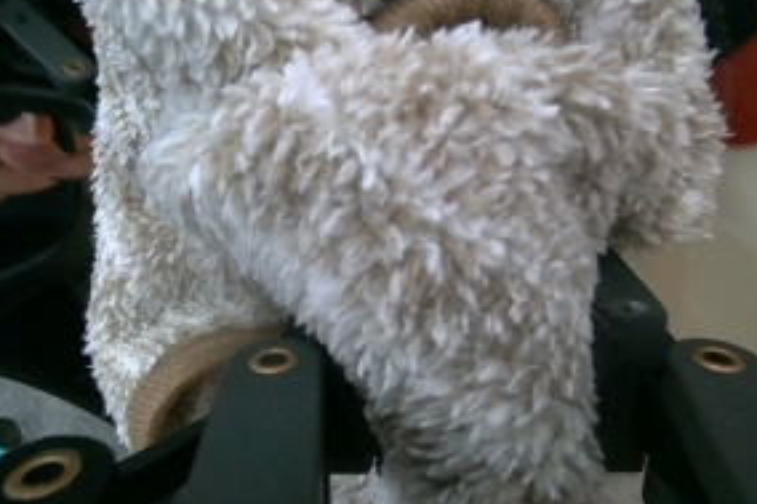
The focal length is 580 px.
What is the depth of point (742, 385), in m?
0.07
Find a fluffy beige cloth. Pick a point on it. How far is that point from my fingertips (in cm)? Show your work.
Where the fingertips would meet: pixel (459, 281), depth ≈ 11.2 cm
Fluffy beige cloth: pixel (374, 182), depth ≈ 7.3 cm
Forward = object depth − fingertip depth = 7.3 − 11.2 = -3.9 cm
Right of the fingertips ≈ -1.4 cm
Down from the fingertips ≈ -1.5 cm
Total distance = √(forward² + right² + down²) = √((-3.9)² + (-1.4)² + (-1.5)²) = 4.4 cm
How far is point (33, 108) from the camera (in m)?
0.16
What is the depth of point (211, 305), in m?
0.10
